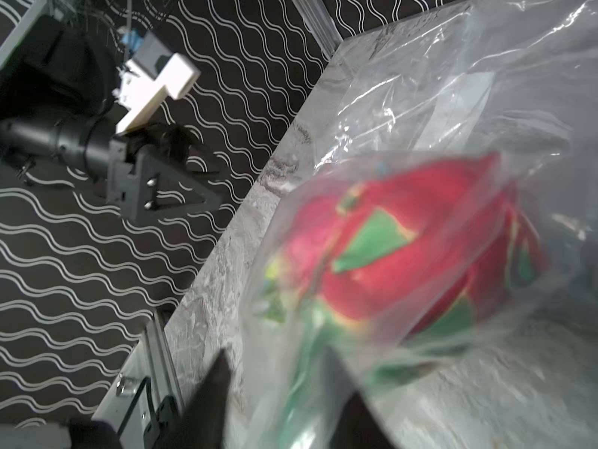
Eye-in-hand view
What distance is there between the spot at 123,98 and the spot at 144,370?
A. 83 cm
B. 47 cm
B
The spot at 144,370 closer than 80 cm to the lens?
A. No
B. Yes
B
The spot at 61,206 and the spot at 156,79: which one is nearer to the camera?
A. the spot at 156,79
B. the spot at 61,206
A
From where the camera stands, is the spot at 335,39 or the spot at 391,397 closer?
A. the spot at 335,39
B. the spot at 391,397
B
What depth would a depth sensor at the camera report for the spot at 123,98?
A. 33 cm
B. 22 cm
B
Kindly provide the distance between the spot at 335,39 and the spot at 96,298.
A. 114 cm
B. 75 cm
B
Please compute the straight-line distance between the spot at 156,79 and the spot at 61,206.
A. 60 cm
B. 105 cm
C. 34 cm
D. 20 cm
C
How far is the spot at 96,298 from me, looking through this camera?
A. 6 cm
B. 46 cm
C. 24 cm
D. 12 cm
B
